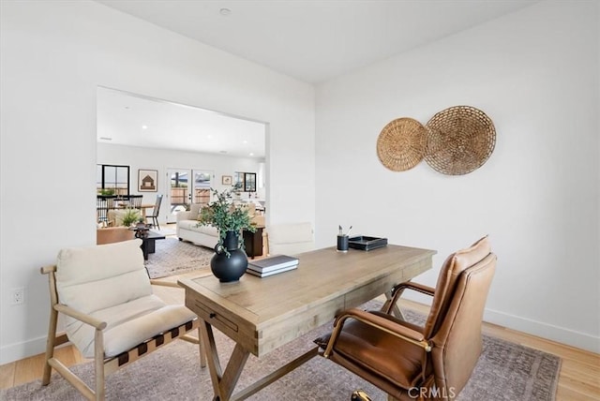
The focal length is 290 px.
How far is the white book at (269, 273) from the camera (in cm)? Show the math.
Opposite edges: (246, 271), (296, 268)
Actual size: about 28.9 cm
Size in the image = sqrt((296 - 246)^2 + (271 - 268)^2) = 50 px
Depth = focal length * actual size / size in the image = 290 * 28.9 / 50 = 167.6 cm
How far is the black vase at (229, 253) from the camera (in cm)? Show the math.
Opposite edges: (229, 231), (229, 282)
Actual size: about 26.6 cm
Size in the image = 282 - 231 = 51 px
Depth = focal length * actual size / size in the image = 290 * 26.6 / 51 = 151.3 cm
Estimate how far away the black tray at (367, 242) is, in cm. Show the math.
Opposite edges: (348, 241), (387, 245)
Actual size: about 32.4 cm
Size in the image = sqrt((387 - 348)^2 + (245 - 241)^2) = 39 px
Depth = focal length * actual size / size in the image = 290 * 32.4 / 39 = 240.9 cm
